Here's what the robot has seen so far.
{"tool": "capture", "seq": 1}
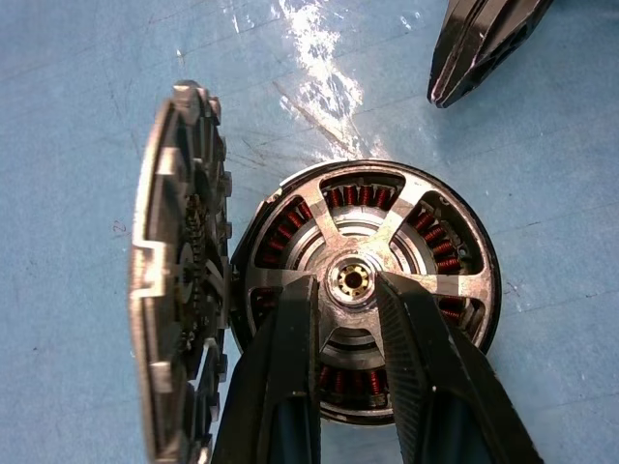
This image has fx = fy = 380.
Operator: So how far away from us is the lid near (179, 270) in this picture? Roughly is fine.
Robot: 75 mm
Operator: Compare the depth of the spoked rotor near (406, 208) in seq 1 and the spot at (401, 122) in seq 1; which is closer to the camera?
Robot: The spoked rotor near (406, 208) in seq 1
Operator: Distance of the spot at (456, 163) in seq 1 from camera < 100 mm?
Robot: Nope
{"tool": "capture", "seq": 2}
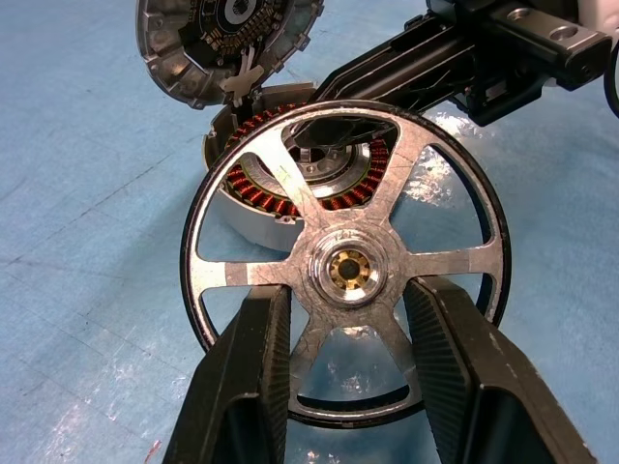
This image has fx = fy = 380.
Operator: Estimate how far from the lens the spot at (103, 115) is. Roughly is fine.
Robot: 222 mm
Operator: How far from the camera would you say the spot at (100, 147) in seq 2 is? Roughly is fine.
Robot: 208 mm
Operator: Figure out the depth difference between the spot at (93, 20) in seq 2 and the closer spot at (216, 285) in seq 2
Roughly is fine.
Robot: 191 mm
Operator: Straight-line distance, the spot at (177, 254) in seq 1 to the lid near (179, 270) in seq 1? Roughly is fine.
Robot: 4 mm
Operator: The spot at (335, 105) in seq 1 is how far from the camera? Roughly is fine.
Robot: 178 mm
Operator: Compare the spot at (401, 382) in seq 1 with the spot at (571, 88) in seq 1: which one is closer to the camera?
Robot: The spot at (401, 382) in seq 1
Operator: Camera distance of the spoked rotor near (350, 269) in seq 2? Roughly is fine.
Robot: 89 mm
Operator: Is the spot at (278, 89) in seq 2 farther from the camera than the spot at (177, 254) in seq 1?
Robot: Yep
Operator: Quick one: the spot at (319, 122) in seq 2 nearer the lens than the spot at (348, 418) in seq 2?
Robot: Nope
